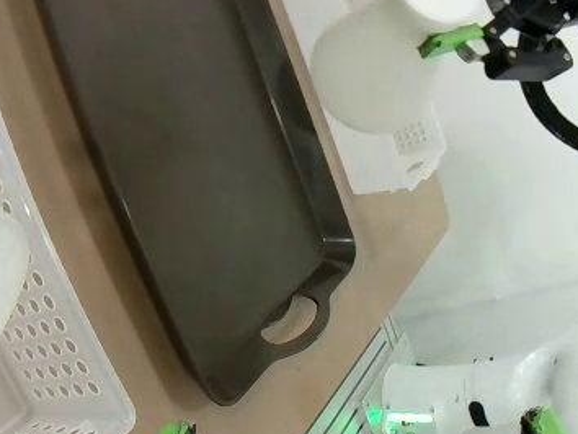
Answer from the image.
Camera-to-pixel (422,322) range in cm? 190.0 centimetres.
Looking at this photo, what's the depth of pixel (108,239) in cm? Somewhere near 38.0 centimetres.
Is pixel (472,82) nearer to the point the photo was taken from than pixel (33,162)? No
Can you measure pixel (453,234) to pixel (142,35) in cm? My estimate is 148.9 centimetres.
